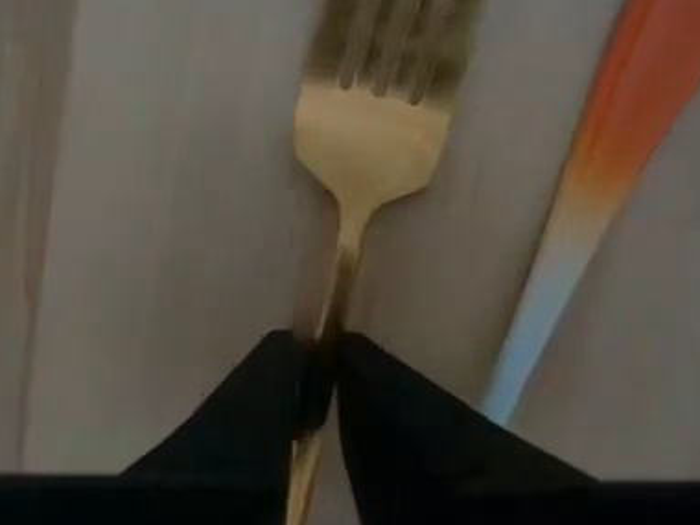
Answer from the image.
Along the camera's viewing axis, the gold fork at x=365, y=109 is 10 centimetres out.
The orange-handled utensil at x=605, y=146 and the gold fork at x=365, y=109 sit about 4 centimetres from each other.
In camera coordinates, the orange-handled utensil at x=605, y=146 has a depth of 11 centimetres.
